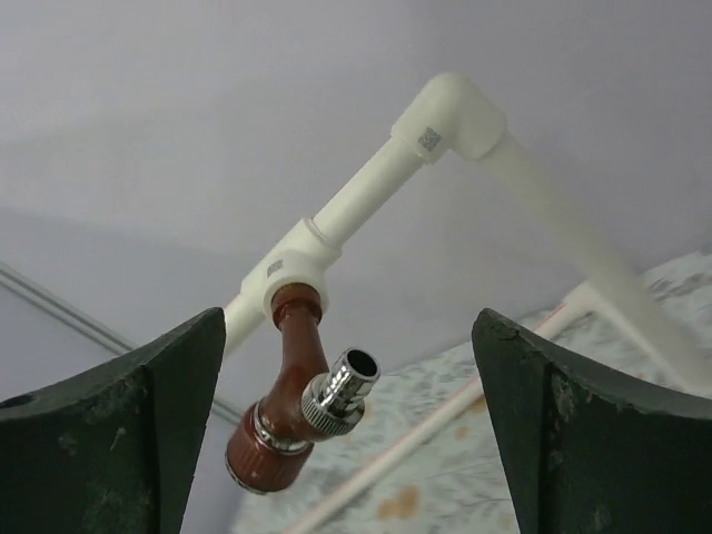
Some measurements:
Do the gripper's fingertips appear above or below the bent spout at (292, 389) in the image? above
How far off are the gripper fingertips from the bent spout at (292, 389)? about 4.9 cm
